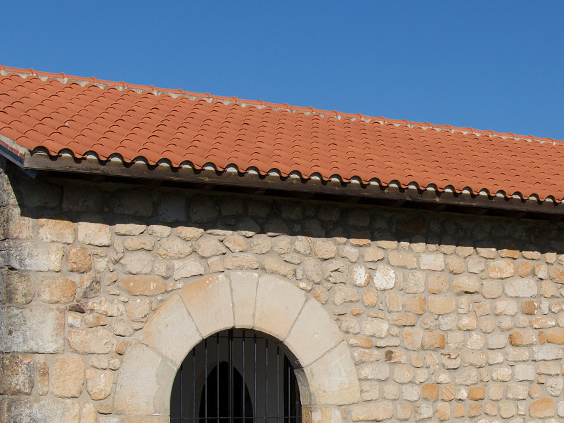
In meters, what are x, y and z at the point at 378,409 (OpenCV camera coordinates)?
(0.74, 1.53, 8.47)

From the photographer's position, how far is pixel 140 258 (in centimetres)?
789

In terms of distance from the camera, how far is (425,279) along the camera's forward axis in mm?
8808

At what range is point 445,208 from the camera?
351 inches

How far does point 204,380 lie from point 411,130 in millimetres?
3267

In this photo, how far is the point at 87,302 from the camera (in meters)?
7.69

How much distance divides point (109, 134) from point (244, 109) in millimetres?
2595

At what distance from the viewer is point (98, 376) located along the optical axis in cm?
765

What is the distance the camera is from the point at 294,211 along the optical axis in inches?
333

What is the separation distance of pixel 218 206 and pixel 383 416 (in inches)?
81.2

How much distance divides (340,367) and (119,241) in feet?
6.29

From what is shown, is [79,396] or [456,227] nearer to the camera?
[79,396]

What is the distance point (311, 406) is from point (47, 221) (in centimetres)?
234

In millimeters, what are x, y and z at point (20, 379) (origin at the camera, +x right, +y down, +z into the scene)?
(-1709, 1110, 7451)

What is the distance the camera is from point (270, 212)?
27.4 feet

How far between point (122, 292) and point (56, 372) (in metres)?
0.70

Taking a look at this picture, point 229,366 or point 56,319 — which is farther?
point 229,366

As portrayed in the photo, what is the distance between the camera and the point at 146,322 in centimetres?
782

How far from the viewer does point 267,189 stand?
8.05 meters

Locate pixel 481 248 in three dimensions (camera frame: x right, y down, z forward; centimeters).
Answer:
(164, 31, 904)
